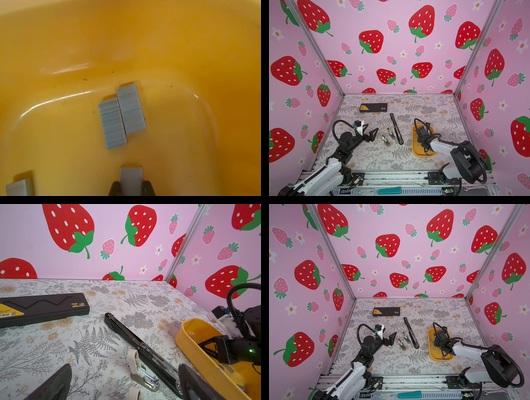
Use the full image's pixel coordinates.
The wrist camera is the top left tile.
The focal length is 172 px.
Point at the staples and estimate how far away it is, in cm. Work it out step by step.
Location: (111, 124)
Opposite edges: (102, 125), (122, 121)
Size in the image = √((122 − 102)² + (125 − 121)²) = 20 px
True size ≈ 1.2 cm
Distance = focal length × true size / size in the image = 172 × 1.2 / 20 = 10.3 cm
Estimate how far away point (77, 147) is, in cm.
10.5
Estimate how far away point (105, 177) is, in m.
0.10
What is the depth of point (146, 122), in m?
0.10
